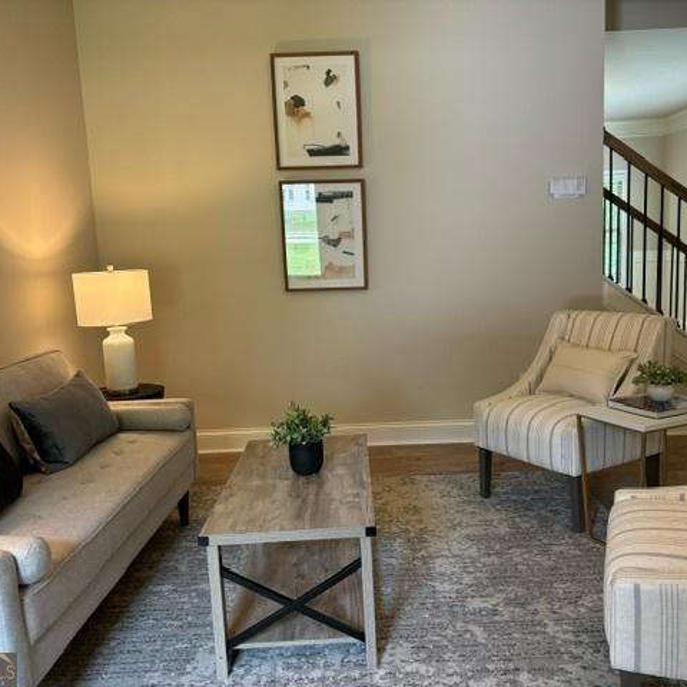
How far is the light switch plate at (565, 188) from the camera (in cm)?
380.7
